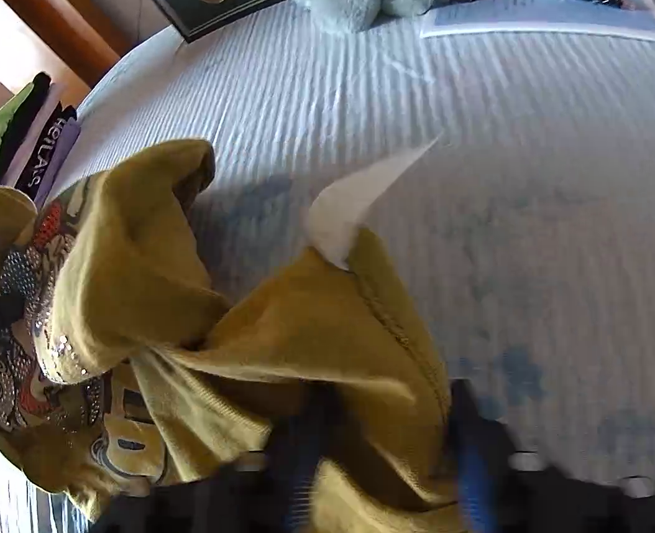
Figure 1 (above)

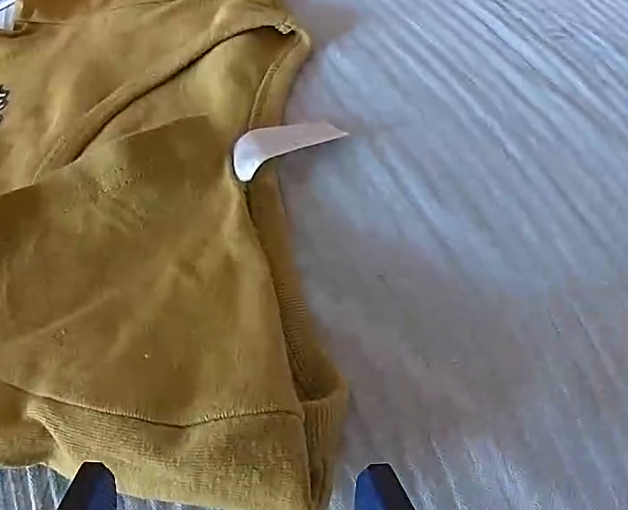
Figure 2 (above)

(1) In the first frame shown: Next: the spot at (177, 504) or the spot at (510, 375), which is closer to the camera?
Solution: spot at (177, 504)
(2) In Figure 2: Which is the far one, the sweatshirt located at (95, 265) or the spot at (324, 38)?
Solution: spot at (324, 38)
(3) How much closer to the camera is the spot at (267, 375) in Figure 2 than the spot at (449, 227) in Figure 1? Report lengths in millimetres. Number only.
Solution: 42
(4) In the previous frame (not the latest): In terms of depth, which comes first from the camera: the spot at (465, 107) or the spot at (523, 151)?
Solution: spot at (523, 151)
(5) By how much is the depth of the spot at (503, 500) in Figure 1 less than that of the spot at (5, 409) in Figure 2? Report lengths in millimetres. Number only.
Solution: 91
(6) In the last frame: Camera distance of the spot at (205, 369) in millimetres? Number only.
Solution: 148
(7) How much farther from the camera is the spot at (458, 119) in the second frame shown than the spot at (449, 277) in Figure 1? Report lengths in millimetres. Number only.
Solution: 29
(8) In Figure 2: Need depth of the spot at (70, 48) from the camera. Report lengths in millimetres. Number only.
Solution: 272
